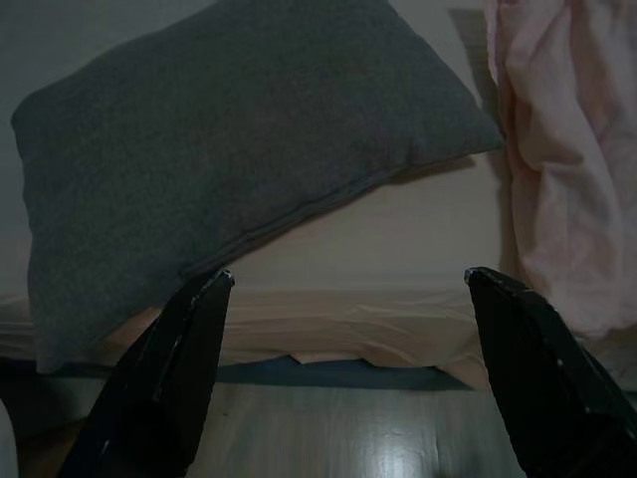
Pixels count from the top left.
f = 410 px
Question: How far does pixel (215, 326) lie from the point of view of this shot? (Unit: inches)
Answer: That's 3.8 in.

Question: Who's closer to the camera, pixel (88, 299) or pixel (210, 305)?
Answer: Pixel (210, 305) is closer to the camera.

Question: How far are pixel (167, 58) and pixel (56, 170) from each other? (Unit: inches)
Answer: That's roughly 5.3 in.

Question: For my depth test, please say which of pixel (167, 58) and pixel (115, 294) is the farther object.
Answer: I'd go with pixel (167, 58).

Question: Let me know the depth of pixel (56, 170). (Unit: inches)
Answer: Estimated at 13.0 in.

Question: Camera distance of pixel (293, 229)? (Unit: inches)
Answer: It's roughly 14.9 in from the lens.

Question: Pixel (293, 229) and pixel (115, 294): distance? (Unit: inches)
Answer: It comes to 6.2 in.

